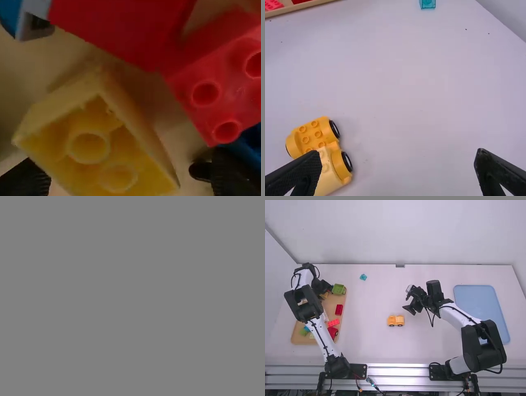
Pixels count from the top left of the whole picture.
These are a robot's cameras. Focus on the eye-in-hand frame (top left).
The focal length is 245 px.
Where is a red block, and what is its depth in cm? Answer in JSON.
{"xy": [231, 78], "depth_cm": 7.2}
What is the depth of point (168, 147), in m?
0.111
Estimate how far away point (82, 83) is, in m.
0.081
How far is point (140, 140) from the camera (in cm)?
7.3
